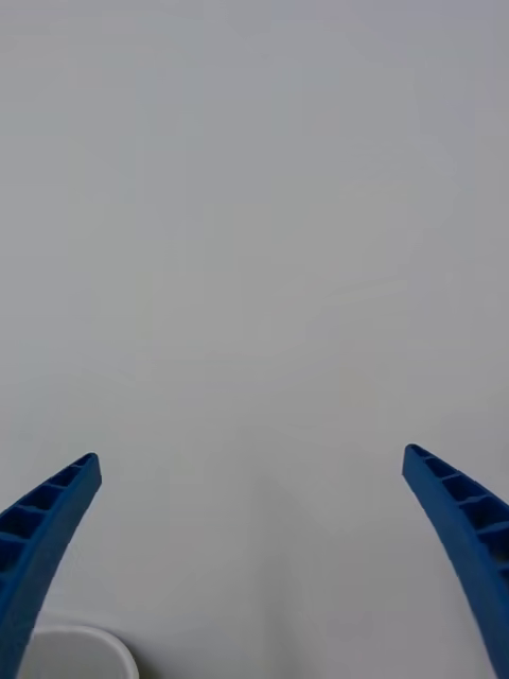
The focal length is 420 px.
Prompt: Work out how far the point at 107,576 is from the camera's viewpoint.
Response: Roughly 29.4 centimetres.

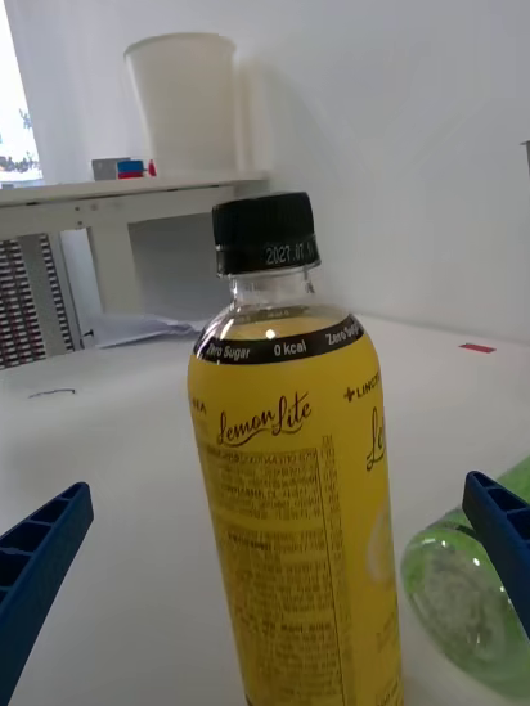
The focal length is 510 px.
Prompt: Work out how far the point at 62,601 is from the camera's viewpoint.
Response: Roughly 29.8 centimetres.

